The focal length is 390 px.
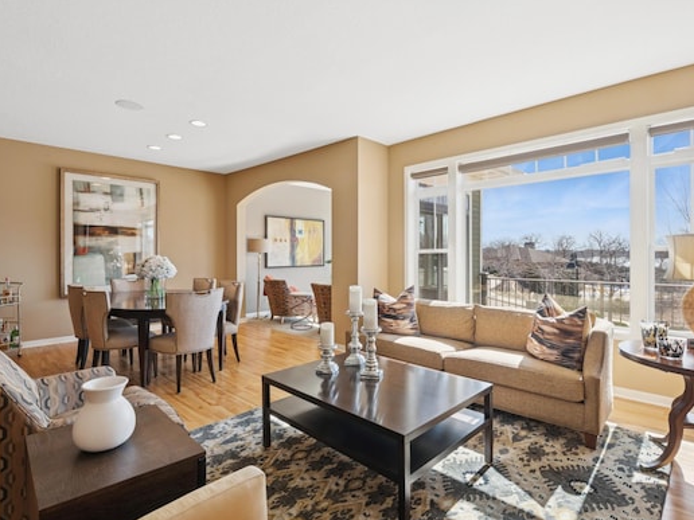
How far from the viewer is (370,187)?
16.2 feet

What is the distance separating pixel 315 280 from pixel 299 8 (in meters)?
7.01

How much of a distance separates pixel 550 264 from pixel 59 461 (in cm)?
422

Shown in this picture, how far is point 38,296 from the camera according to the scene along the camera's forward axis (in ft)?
17.3

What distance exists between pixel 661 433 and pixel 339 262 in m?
3.46

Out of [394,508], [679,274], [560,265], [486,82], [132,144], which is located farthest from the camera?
[132,144]

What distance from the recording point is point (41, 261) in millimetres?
5293

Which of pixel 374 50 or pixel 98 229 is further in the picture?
pixel 98 229

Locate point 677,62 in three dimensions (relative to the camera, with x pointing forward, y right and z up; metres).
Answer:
(3.03, 2.60, 1.56)

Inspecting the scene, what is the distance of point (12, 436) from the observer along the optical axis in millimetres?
1496

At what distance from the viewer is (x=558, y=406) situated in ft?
8.68

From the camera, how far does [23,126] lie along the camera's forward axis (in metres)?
4.54

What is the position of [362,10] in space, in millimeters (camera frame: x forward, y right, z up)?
(2377, 97, 1539)

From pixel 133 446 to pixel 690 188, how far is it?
13.8 feet

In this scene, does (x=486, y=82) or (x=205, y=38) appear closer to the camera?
(x=205, y=38)

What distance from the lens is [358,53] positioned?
288 cm

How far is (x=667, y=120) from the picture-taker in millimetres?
3183

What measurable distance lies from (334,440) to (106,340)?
2.73m

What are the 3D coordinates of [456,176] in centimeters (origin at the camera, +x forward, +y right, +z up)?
(463, 132, 100)

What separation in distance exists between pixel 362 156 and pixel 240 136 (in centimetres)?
156

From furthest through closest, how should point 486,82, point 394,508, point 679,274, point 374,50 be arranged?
point 486,82, point 374,50, point 679,274, point 394,508

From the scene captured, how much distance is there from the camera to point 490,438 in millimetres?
2291

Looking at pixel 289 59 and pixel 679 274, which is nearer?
pixel 679 274
